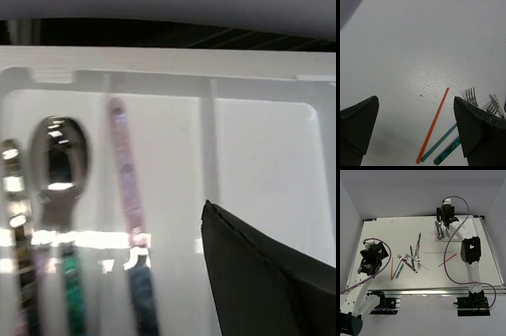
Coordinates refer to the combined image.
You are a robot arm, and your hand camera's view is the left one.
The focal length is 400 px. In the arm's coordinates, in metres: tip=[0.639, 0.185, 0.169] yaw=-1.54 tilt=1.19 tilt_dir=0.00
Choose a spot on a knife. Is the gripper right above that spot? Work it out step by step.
Knife: at (125, 163)
Spot straight below the gripper: (86, 251)
Offset right in the image ≈ 0.028 m
Offset up in the image ≈ 0.065 m
Image right, in the arm's axes = (cos(yaw), sin(yaw)) = (cos(-1.54), sin(-1.54)) = (0.031, -1.000)
Image up, in the arm's axes = (-sin(yaw), cos(yaw)) = (1.000, 0.031)
Move = offset right × image right + offset up × image up = 0.028 × (0.031, -1.000) + 0.065 × (1.000, 0.031) = (0.066, -0.026) m
Goal = tip + move = (0.639, 0.185) + (0.066, -0.026) = (0.705, 0.159) m
Length of the move = √(0.066² + (-0.026)²) = 0.071 m
Lined up (within 0.02 m)? 0.071 ≥ 0.02, so no
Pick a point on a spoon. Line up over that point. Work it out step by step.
Spoon: at (60, 158)
Spot straight below the gripper: (86, 251)
Offset right in the image ≈ -0.020 m
Offset up in the image ≈ 0.060 m
Image right, in the arm's axes = (cos(yaw), sin(yaw)) = (cos(-1.54), sin(-1.54)) = (0.031, -1.000)
Image up, in the arm's axes = (-sin(yaw), cos(yaw)) = (1.000, 0.031)
Move = offset right × image right + offset up × image up = -0.020 × (0.031, -1.000) + 0.060 × (1.000, 0.031) = (0.059, 0.022) m
Goal = tip + move = (0.639, 0.185) + (0.059, 0.022) = (0.698, 0.207) m
Length of the move = √(0.059² + 0.022²) = 0.063 m
Already lined up (within 0.02 m)? 0.063 ≥ 0.02, so no
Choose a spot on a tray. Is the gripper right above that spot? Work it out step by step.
Tray: at (263, 173)
Spot straight below the gripper: (86, 251)
Offset right in the image ≈ 0.138 m
Offset up in the image ≈ 0.062 m
Image right, in the arm's axes = (cos(yaw), sin(yaw)) = (cos(-1.54), sin(-1.54)) = (0.031, -1.000)
Image up, in the arm's axes = (-sin(yaw), cos(yaw)) = (1.000, 0.031)
Move = offset right × image right + offset up × image up = 0.138 × (0.031, -1.000) + 0.062 × (1.000, 0.031) = (0.066, -0.136) m
Goal = tip + move = (0.639, 0.185) + (0.066, -0.136) = (0.705, 0.049) m
Length of the move = √(0.066² + (-0.136)²) = 0.151 m
Lined up (within 0.02 m)? 0.151 ≥ 0.02, so no
